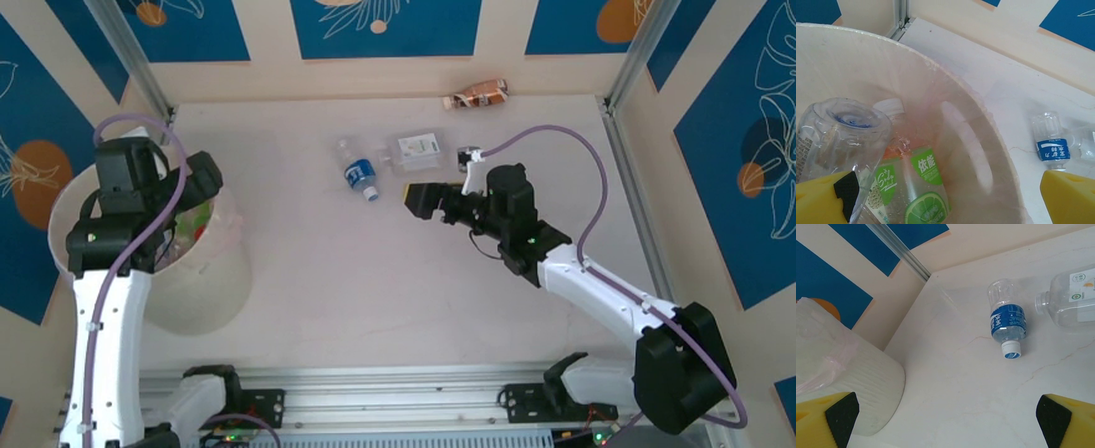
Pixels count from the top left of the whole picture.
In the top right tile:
Question: From where this photo was taken, how far away is the green-labelled bottle at (925,186)? No need to be exact.
Answer: 18 cm

Question: Which of these is closer to the viewer: the surface at (971,120) or the surface at (823,179)?
Answer: The surface at (823,179)

Question: Straight-line distance, the bin at (955,84) to the green-labelled bottle at (925,186)? No need to be exact.
Answer: 10 cm

Question: How far off is the bin at (955,84) from whoever took this picture? No need to be exact.
Answer: 15 cm

